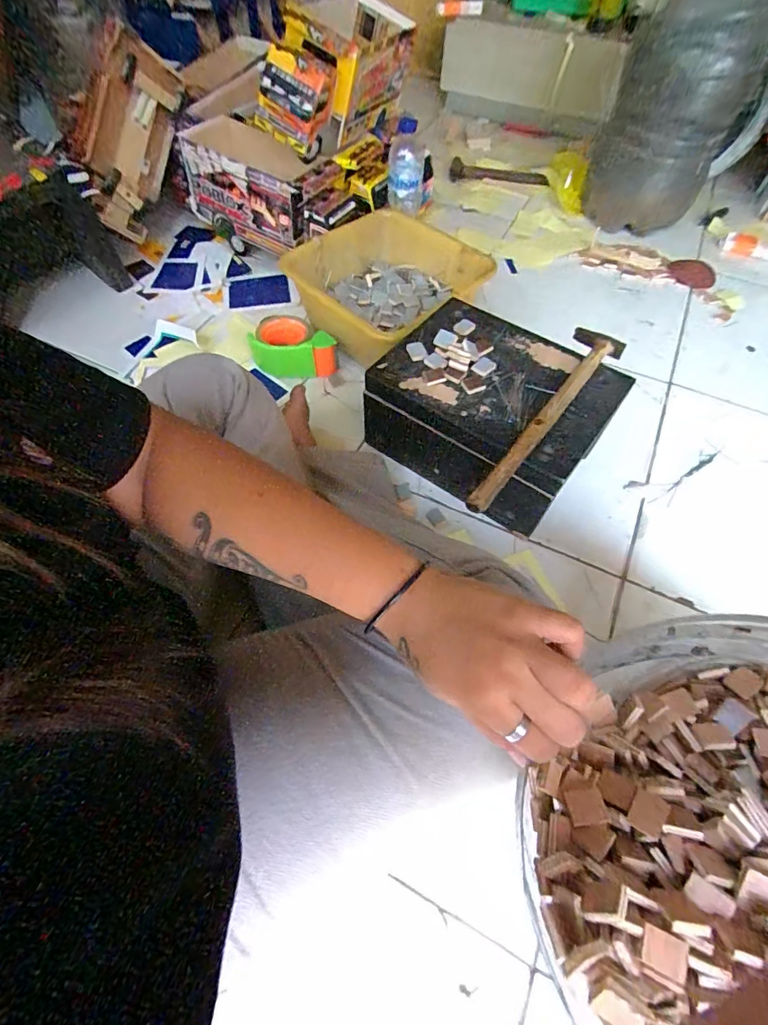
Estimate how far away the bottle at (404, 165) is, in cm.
76.4
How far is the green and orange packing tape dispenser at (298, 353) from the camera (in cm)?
74.5
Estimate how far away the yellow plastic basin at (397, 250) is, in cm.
72.9
